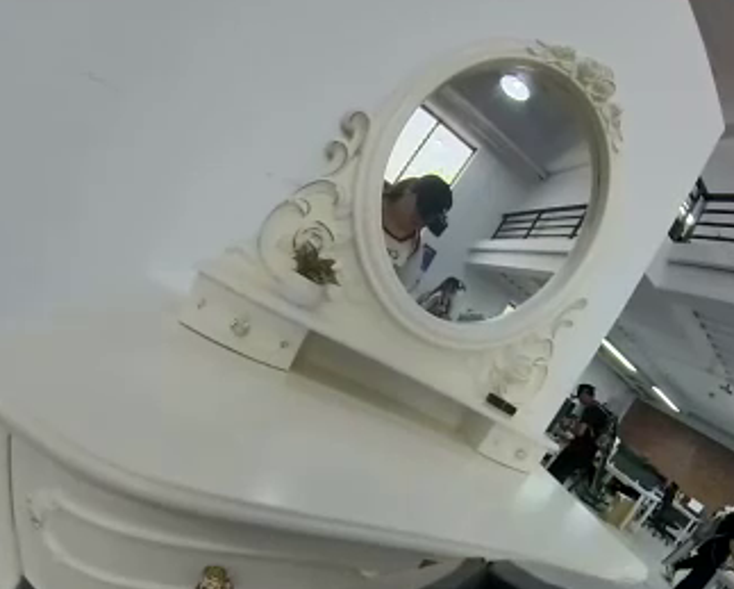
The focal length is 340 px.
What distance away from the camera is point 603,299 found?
68.3 centimetres

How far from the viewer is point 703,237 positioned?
2.31 metres

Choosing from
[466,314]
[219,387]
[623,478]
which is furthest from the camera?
[623,478]

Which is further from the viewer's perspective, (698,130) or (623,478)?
(623,478)

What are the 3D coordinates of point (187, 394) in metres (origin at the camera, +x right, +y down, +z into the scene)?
(-0.181, 0.088, 0.333)

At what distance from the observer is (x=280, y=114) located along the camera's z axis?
0.56 metres

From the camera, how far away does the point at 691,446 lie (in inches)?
123.81

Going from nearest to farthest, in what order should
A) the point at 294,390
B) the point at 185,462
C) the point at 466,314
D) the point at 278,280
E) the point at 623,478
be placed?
1. the point at 185,462
2. the point at 294,390
3. the point at 278,280
4. the point at 466,314
5. the point at 623,478

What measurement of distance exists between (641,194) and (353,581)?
940mm

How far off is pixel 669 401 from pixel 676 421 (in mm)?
470

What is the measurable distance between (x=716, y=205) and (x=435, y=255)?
3.75 metres

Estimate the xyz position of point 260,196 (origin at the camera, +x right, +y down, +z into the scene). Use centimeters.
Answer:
(-17.0, -15.5, 57.5)

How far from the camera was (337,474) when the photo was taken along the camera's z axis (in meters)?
0.32

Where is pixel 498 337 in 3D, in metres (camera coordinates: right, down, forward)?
(0.257, 0.079, 0.641)

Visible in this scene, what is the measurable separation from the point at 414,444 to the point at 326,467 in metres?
0.20

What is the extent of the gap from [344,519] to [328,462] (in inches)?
3.26

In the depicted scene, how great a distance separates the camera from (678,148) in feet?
2.18

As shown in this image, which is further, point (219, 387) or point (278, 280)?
point (278, 280)

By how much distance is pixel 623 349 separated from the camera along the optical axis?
3.87m

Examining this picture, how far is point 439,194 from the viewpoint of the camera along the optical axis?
2.040ft

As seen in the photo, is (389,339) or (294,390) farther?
(389,339)

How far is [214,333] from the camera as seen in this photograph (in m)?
0.47

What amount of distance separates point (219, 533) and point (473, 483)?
1.177 ft
